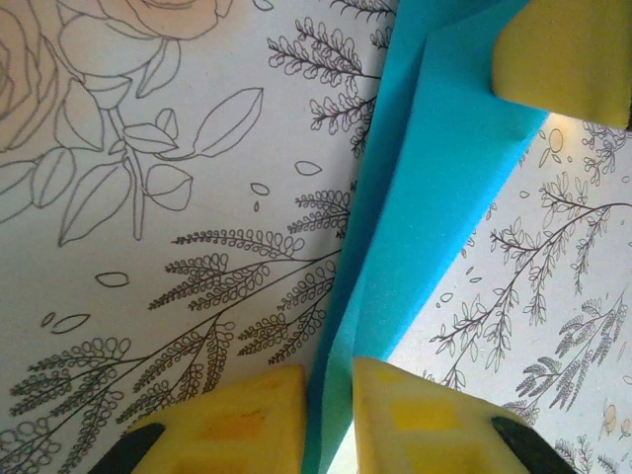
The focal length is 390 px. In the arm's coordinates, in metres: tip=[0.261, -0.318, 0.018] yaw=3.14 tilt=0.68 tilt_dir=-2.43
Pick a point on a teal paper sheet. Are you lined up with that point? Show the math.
Teal paper sheet: at (466, 137)
Spot straight below the gripper: (325, 377)
Gap right in the image ≈ 0.040 m
Gap up in the image ≈ 0.060 m
Image right, in the arm's axes = (cos(yaw), sin(yaw)) = (cos(3.14), sin(3.14)) = (-1.000, 0.002)
Image up, in the arm's axes = (-sin(yaw), cos(yaw)) = (-0.002, -1.000)
Move = gap right × image right + gap up × image up = 0.040 × (-1.000, 0.002) + 0.060 × (-0.002, -1.000) = (-0.040, -0.060) m
Target = tip + move = (0.261, -0.318) + (-0.040, -0.060) = (0.221, -0.378) m
Distance to move = √((-0.040)² + (-0.060)²) = 0.072 m
Lined up (within 0.02 m)? 0.072 ≥ 0.02, so no
